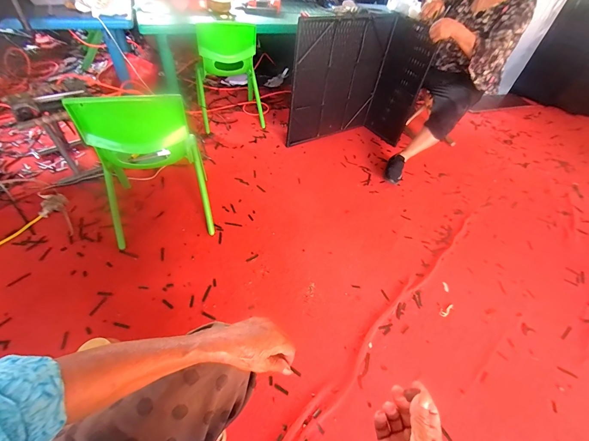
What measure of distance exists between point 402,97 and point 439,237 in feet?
2.80

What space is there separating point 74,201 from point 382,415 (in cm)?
135.1

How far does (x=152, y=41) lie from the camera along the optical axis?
209.6 cm

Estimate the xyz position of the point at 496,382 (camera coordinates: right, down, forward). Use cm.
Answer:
(60.5, 48.6, 85.1)

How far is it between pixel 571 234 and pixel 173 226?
1774 millimetres

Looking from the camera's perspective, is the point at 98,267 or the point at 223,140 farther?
the point at 223,140

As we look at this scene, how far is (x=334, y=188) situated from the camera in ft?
4.60

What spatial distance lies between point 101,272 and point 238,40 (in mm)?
1229

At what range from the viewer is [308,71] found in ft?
4.50

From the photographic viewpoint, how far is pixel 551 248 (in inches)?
48.63

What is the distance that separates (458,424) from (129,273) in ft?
3.58

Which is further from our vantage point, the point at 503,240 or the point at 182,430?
the point at 503,240

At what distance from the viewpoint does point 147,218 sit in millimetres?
1164

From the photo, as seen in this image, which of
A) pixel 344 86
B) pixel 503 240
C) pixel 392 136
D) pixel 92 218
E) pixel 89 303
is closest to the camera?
pixel 89 303

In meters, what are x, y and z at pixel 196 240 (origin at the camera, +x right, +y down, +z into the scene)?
(-0.383, 0.078, 1.115)

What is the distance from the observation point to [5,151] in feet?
4.55

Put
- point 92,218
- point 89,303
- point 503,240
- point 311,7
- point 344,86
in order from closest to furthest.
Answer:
point 89,303, point 92,218, point 503,240, point 344,86, point 311,7

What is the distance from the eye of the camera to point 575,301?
3.492 feet

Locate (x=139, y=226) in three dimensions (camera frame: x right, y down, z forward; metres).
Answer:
(-0.614, 0.025, 1.126)

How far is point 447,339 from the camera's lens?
0.92m

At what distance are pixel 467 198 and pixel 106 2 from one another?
6.334 ft

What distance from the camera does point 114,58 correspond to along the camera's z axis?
60.99 inches

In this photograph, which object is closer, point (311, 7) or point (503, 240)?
point (503, 240)
